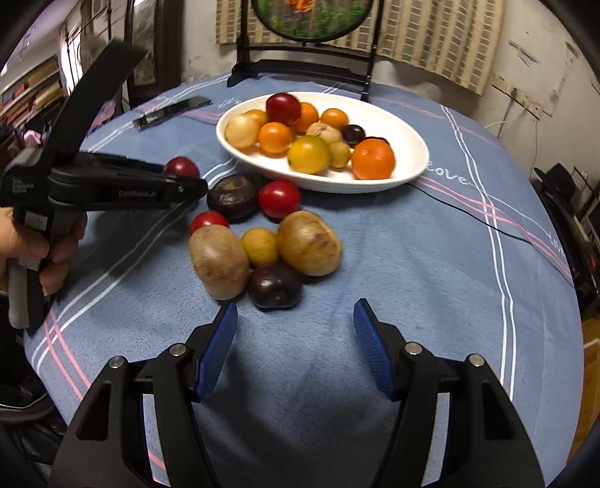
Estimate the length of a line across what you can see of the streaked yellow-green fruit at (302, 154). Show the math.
Physical size ≈ 3.9 cm
Edge pixels: (287, 154), (331, 154)
Size in the image = 331 − 287 = 44 px
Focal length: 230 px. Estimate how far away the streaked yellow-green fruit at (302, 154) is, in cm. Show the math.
Distance = focal length × physical size ÷ size in the image = 230 × 3.9 ÷ 44 = 20.4 cm
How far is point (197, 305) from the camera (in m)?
0.135
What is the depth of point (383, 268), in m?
0.158
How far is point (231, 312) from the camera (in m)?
0.110
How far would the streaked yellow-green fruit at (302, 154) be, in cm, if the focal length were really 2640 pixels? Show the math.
Distance = focal length × physical size ÷ size in the image = 2640 × 3.9 ÷ 44 = 234.0 cm
